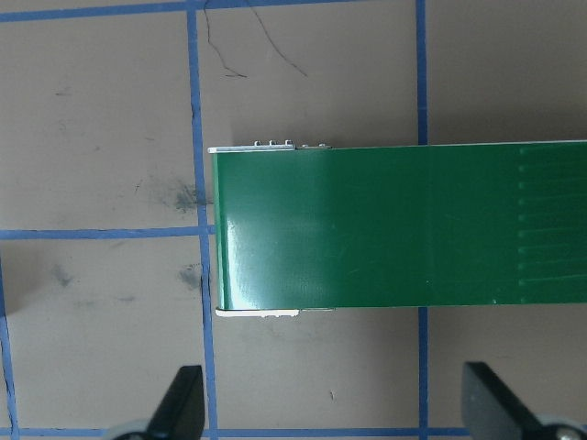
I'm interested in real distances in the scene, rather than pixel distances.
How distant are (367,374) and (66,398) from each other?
35.4 centimetres

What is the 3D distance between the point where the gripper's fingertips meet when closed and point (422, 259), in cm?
26.3

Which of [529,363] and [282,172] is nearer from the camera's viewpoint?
[282,172]

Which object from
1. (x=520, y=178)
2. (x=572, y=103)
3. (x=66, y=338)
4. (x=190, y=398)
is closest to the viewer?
(x=190, y=398)

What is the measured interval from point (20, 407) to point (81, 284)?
0.563 ft

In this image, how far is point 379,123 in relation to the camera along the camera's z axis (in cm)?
45.6

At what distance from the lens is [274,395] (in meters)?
0.487

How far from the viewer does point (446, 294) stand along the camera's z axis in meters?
0.402

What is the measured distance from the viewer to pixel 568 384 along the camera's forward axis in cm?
47.3

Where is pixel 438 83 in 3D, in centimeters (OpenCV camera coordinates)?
(15.0, -14.4, 45.0)

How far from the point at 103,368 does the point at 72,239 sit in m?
0.154

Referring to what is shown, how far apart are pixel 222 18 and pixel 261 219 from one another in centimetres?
22.6

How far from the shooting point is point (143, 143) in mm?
468

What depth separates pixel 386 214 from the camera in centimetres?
39.8

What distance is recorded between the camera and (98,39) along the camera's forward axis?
18.12 inches

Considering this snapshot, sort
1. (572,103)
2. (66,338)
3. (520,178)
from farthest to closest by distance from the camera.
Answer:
(66,338)
(572,103)
(520,178)

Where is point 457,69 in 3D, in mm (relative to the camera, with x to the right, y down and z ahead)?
(169, -159, 448)

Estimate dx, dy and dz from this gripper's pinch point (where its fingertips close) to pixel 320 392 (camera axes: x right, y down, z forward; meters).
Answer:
(0.014, 0.140, 0.325)

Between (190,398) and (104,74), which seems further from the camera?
(104,74)

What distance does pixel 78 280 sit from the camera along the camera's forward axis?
48.5cm

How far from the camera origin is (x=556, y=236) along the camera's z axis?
1.302 feet

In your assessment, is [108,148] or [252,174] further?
[108,148]

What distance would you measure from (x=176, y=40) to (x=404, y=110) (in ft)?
0.843

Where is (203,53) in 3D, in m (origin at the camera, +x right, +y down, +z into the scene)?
(-0.102, -0.179, 0.457)

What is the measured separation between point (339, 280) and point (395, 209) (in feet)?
0.279

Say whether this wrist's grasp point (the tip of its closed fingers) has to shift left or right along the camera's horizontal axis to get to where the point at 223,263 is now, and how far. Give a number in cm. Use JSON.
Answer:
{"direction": "left", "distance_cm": 8.3}

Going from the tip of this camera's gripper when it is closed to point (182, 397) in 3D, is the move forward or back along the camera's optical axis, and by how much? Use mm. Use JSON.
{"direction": "back", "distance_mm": 38}
